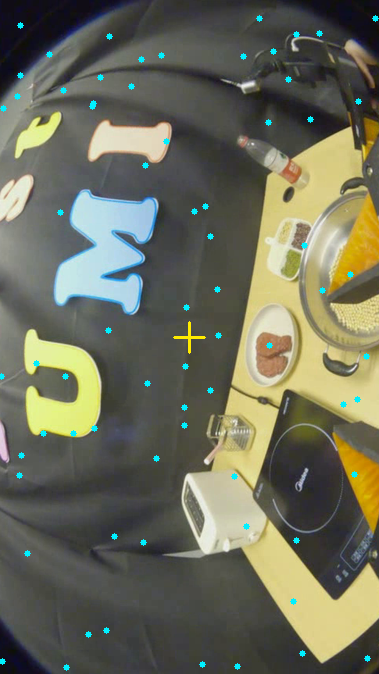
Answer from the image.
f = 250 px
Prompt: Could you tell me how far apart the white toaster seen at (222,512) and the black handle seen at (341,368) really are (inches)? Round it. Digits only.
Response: 18

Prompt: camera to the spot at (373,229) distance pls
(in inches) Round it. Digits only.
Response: 3

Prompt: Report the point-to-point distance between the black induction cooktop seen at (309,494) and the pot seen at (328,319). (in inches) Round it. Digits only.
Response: 13

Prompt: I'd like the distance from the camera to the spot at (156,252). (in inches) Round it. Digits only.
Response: 30

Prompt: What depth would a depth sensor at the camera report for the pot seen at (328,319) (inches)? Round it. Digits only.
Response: 15

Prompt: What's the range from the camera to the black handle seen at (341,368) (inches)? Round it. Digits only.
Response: 12

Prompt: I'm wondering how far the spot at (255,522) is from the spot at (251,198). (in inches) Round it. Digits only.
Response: 41

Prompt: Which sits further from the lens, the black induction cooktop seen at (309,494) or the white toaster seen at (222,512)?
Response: white toaster

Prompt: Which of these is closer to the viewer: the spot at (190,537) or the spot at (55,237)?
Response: spot at (55,237)

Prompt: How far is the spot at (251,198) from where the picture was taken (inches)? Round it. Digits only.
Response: 32

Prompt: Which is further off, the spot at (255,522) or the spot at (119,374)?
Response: spot at (119,374)

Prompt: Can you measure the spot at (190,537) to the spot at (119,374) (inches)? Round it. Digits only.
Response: 32

